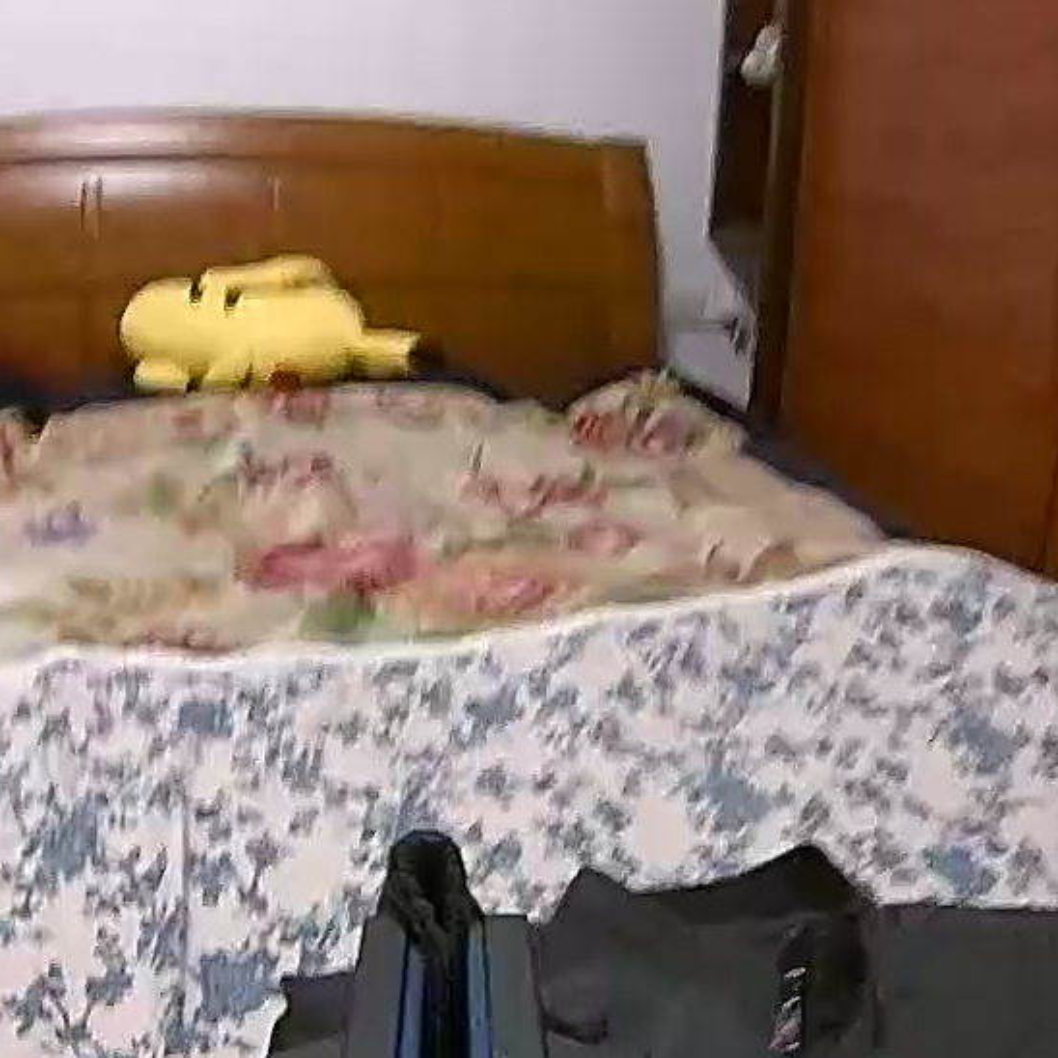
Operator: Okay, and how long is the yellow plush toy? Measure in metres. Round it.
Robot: Roughly 0.39 m.
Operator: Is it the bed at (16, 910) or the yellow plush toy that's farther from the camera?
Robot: The yellow plush toy.
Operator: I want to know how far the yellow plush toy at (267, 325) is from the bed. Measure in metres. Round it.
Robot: Roughly 1.33 m.
